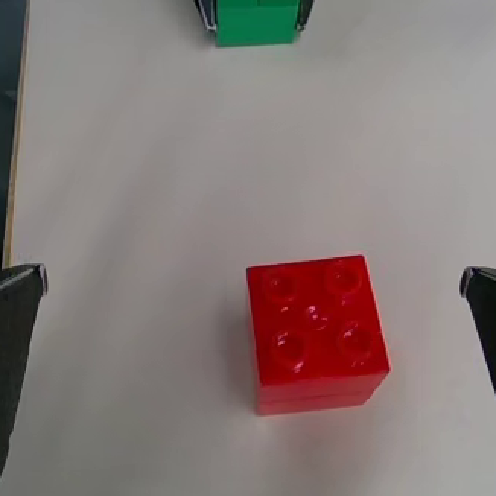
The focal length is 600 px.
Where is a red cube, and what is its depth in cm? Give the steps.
Location: (317, 333)
Edge pixels: (253, 342), (381, 327)
Size in the image = sqrt((381 - 253)^2 + (342 - 327)^2) = 129 px
True size ≈ 3.1 cm
Distance = focal length * true size / size in the image = 600 * 3.1 / 129 = 14.4 cm
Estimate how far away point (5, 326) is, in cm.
8.5
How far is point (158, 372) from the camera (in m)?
0.18
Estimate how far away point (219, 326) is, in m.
0.18
